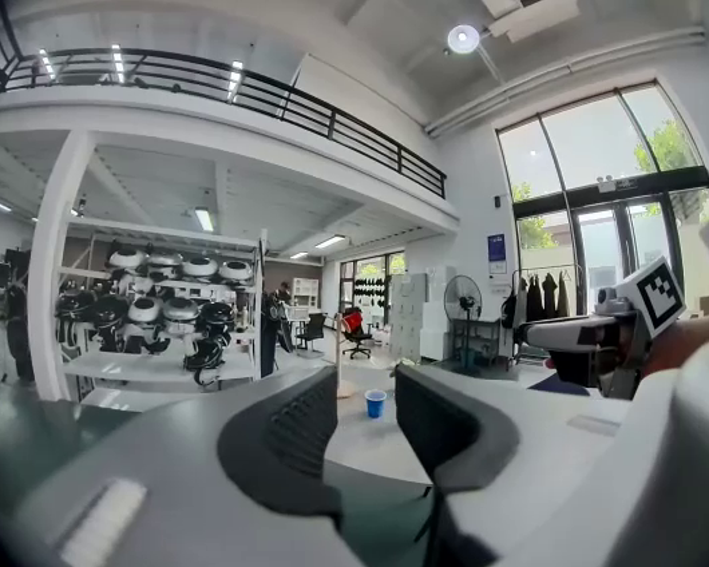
Operator: What's the camera's distance to the surface at 236,165 in feet?
Robot: 5.6
Operator: distance camera the blue cup
Report lengths in feet. If it isn't there, say 'null'.
Robot: 2.1
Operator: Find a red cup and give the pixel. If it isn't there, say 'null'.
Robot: null
